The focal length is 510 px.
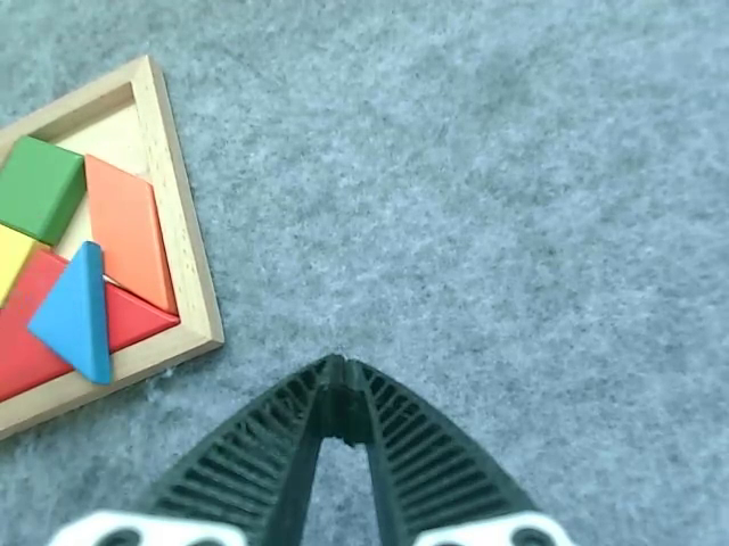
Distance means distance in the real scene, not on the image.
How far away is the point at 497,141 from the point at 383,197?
0.130 feet

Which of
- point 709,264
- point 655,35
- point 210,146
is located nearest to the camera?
point 709,264

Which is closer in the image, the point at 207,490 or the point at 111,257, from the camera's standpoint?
the point at 207,490

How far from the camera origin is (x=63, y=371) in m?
0.169

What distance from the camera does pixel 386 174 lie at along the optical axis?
0.168 m

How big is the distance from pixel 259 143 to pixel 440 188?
0.227 feet

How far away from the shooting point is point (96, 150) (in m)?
0.202

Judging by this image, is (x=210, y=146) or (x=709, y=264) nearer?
(x=709, y=264)

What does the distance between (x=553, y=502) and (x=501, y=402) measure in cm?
2.7

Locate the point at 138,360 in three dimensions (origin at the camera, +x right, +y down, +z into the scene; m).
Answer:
(-0.076, 0.027, 0.163)

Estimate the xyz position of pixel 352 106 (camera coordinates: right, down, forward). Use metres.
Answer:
(-0.009, -0.058, 0.179)

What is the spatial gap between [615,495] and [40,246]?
20.3 cm

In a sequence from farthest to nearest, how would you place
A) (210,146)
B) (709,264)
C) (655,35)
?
(210,146) → (655,35) → (709,264)

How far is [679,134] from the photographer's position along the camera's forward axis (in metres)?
0.147

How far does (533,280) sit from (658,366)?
0.038 metres

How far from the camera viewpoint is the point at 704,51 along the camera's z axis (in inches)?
5.98

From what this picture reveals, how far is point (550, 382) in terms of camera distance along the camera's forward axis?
0.456 ft

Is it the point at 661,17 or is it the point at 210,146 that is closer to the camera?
the point at 661,17

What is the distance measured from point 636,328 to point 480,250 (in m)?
0.047

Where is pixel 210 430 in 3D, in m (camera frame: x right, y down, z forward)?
(-0.052, 0.049, 0.160)

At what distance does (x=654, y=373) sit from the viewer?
5.25 inches

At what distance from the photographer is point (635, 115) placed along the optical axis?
0.152 metres

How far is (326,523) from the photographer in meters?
0.142
